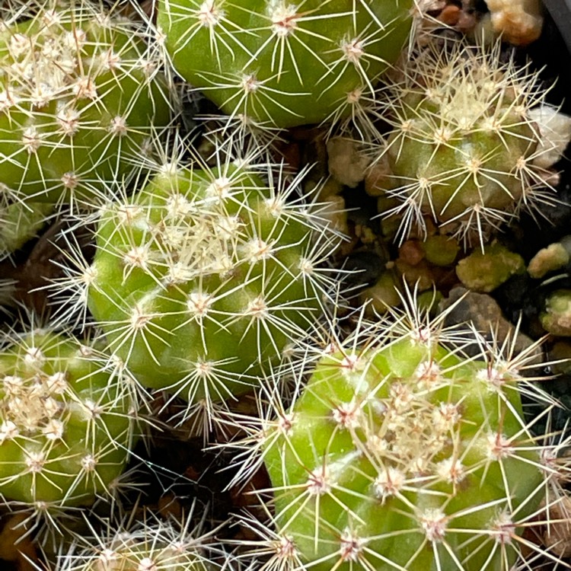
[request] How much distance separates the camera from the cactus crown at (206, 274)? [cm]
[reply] About 8.8 centimetres from the camera.
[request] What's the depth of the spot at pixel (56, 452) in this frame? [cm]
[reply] Maybe 9.4 centimetres.
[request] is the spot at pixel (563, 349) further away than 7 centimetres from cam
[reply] Yes.
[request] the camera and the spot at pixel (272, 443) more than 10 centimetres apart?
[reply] No.
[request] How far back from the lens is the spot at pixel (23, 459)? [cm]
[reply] Somewhere near 9.3 centimetres.
